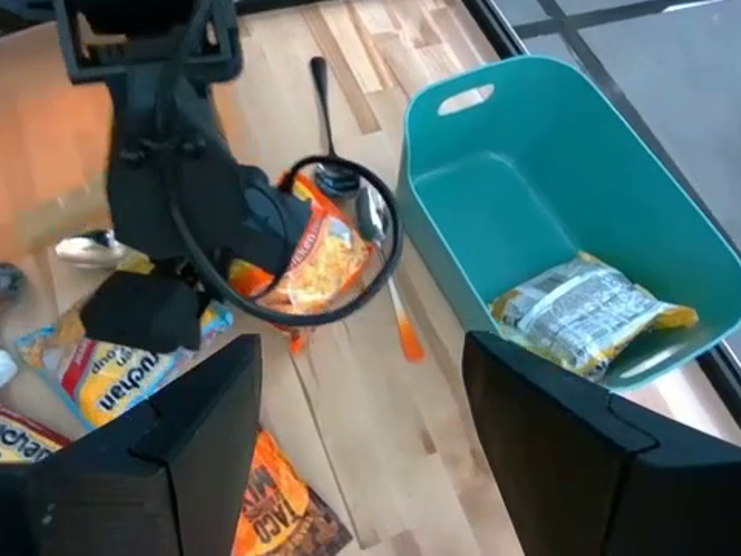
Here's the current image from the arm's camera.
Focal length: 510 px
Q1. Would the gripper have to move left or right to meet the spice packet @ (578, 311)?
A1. right

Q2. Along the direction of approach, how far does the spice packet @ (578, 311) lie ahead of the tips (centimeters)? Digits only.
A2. 26.9

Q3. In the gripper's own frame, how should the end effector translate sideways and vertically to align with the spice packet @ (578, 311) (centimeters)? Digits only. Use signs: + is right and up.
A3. [19.0, -11.3]

